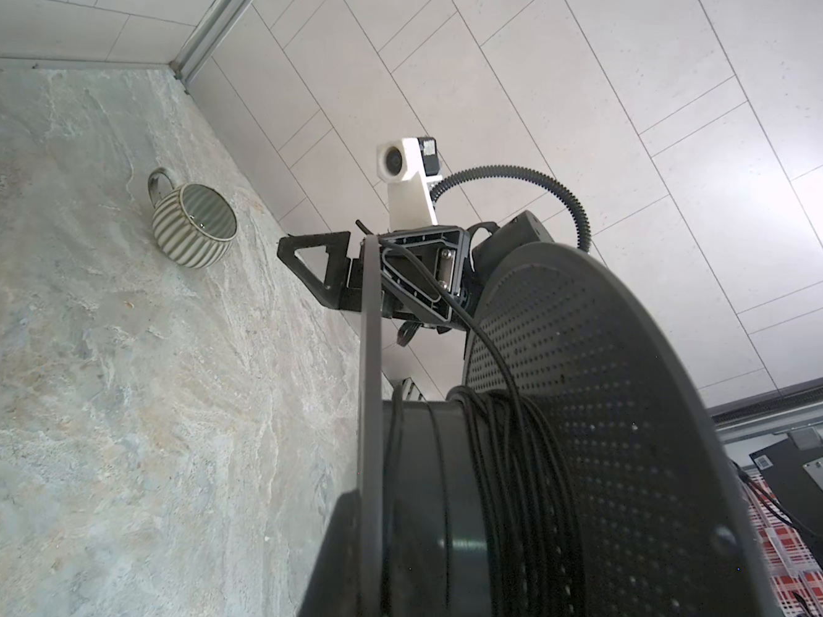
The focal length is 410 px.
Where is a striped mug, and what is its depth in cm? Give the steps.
Position in the image: (194, 225)
Edges: (170, 257), (201, 184)
Span in the image = sqrt((201 - 170)^2 + (257 - 184)^2) = 79 px
Actual span ≈ 10.0 cm
Distance from the camera = focal length * actual span / span in the image = 410 * 10.0 / 79 = 51.9 cm
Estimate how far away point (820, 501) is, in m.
0.57
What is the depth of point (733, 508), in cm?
7.6
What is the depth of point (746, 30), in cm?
54.9
